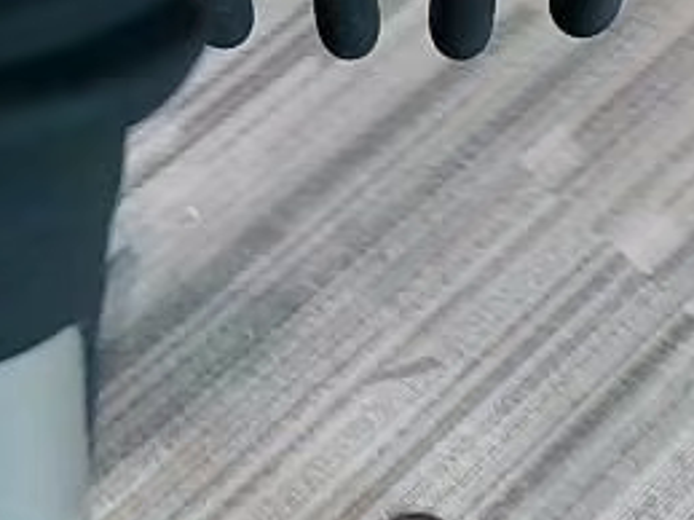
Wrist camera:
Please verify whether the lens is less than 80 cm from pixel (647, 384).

yes

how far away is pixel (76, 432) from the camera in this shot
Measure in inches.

2.9 in

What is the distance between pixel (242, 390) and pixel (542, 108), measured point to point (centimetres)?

31.8 cm

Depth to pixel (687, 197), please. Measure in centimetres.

62.6 cm

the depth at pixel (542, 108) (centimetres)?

66.1 cm

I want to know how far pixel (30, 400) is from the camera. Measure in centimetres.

6.6 cm

